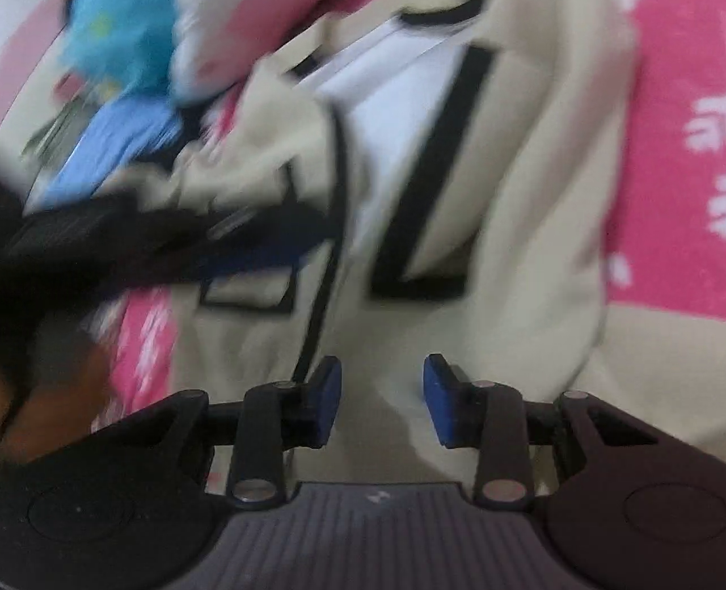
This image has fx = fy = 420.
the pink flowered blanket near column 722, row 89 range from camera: 14 centimeters.
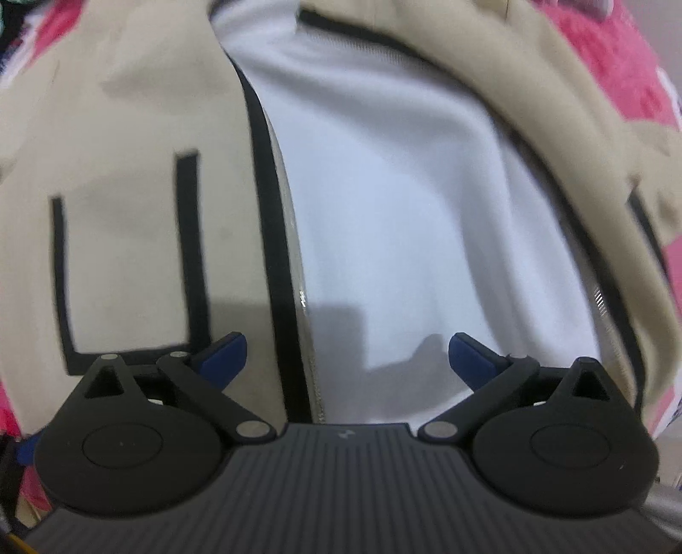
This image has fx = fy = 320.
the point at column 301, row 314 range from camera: 15 centimeters.
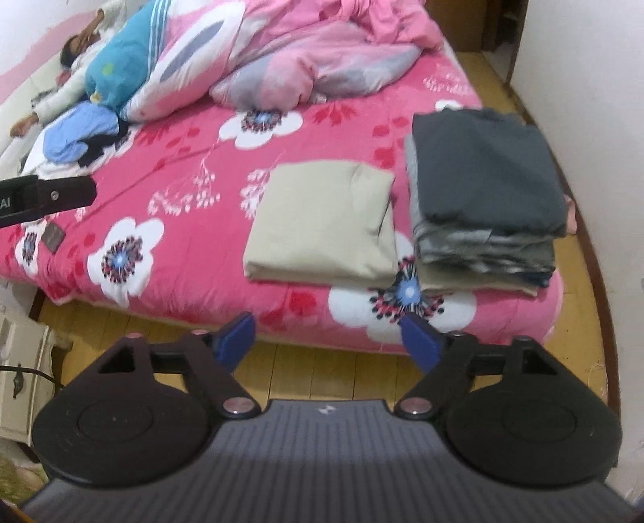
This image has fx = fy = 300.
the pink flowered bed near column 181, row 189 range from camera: 64 centimeters.
